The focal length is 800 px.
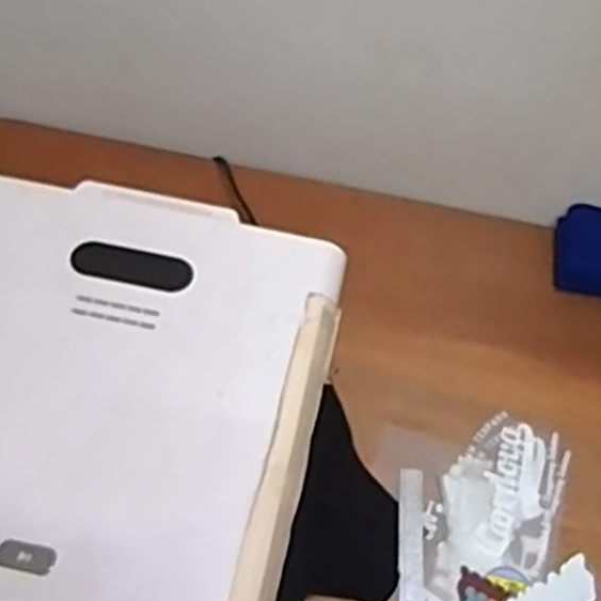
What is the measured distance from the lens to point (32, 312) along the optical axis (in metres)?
0.769

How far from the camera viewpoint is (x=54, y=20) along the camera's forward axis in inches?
42.01

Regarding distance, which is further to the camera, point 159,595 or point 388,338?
point 388,338

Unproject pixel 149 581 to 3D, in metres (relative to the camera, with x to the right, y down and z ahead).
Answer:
(-0.124, 0.231, 0.638)

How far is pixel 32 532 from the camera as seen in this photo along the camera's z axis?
656 millimetres

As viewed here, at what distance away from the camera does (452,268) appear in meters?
1.062

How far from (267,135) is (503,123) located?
31.5cm

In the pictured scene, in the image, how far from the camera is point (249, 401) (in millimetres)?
734

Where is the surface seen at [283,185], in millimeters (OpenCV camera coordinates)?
(-24, -157, 1151)

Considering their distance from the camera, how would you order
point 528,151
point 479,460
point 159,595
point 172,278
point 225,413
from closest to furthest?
1. point 159,595
2. point 225,413
3. point 172,278
4. point 479,460
5. point 528,151

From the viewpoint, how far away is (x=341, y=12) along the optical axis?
3.296ft

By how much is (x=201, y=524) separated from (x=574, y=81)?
2.295ft

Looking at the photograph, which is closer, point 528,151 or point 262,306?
point 262,306

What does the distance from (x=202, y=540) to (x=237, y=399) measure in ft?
0.446

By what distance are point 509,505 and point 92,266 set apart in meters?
0.518

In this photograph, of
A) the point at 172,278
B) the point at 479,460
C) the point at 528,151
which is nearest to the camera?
the point at 172,278

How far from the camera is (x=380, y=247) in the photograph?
106.0 cm

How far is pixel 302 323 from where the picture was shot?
78.8 cm

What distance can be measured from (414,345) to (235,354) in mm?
306

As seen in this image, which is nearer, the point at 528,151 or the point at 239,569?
the point at 239,569

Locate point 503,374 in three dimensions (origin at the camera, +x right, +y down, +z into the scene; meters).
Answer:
(0.248, 0.092, 0.980)

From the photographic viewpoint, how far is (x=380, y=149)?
43.77 inches

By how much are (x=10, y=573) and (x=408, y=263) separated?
0.623 metres
